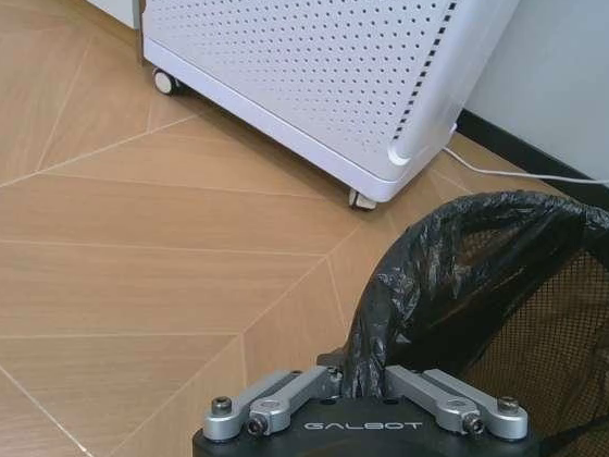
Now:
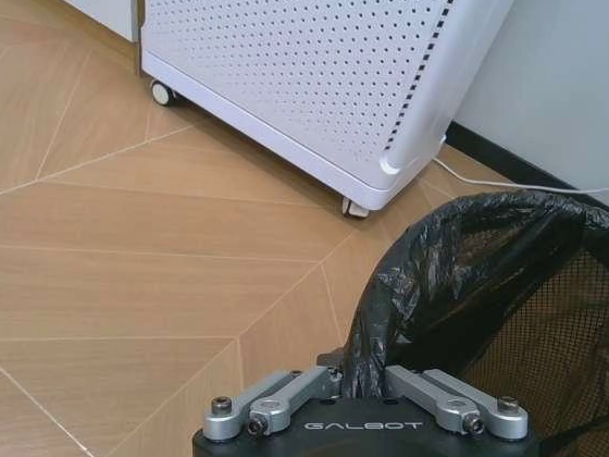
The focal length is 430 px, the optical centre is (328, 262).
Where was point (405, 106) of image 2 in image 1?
[414, 93]
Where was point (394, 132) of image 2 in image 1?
[402, 121]
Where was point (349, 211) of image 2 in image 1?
[356, 203]
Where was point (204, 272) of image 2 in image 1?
[207, 267]
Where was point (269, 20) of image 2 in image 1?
[272, 4]
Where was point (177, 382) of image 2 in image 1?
[179, 380]
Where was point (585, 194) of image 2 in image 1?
[601, 184]
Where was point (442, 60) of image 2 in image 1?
[453, 45]
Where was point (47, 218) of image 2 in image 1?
[47, 211]
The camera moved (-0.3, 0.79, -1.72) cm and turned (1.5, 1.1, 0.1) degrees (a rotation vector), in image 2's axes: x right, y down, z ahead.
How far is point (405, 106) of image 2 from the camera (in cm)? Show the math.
Match in image 1: (414, 93)
Lens distortion: small
Without the rotation = (414, 93) rotated by (-1.5, -1.1, -0.1) degrees = (404, 106)
Parallax in x = 404 - 405 = -1 px, too small to triangulate
Depth by eye: about 60.0 cm
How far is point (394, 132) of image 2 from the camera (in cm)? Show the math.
Match in image 1: (402, 121)
Lens distortion: small
Without the rotation = (402, 121) rotated by (-1.5, -1.1, -0.1) degrees = (393, 134)
Parallax in y = 134 - 132 = 2 px, too small to triangulate
Depth by eye: about 62.8 cm
